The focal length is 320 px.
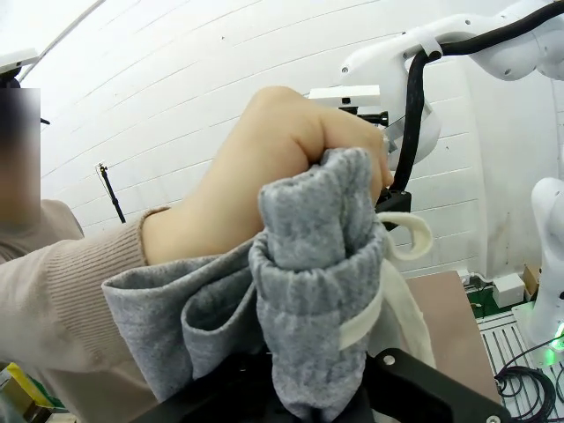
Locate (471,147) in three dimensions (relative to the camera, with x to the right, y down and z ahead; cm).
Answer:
(97.0, -34.8, 141.0)

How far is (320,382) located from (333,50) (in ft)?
5.451

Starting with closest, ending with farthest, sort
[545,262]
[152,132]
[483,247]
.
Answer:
[545,262] → [483,247] → [152,132]

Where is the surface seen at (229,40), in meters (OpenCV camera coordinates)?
(-0.284, -0.949, 1.541)

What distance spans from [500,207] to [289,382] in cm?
181.5

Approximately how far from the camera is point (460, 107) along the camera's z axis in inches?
53.30

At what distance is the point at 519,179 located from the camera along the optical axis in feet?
4.469

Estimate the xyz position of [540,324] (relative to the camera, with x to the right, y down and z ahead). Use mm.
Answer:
(626, 264, 552)

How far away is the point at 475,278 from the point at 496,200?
0.471 m

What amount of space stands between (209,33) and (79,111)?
1.159 m

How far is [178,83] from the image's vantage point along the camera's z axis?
1694 mm

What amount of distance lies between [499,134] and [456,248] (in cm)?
68.3

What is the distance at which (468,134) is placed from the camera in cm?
138.8

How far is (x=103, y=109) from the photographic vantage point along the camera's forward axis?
6.118 ft

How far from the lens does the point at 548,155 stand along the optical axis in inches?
49.69

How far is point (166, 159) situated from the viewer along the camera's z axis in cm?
191.5

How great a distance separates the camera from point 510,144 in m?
1.323

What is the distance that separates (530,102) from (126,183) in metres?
2.547

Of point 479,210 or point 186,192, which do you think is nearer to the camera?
point 479,210

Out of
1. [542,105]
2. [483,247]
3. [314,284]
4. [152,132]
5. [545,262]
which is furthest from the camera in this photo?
[152,132]

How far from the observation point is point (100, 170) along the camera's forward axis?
1657mm

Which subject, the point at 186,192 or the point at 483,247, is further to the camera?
the point at 186,192

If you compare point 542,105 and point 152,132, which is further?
point 152,132
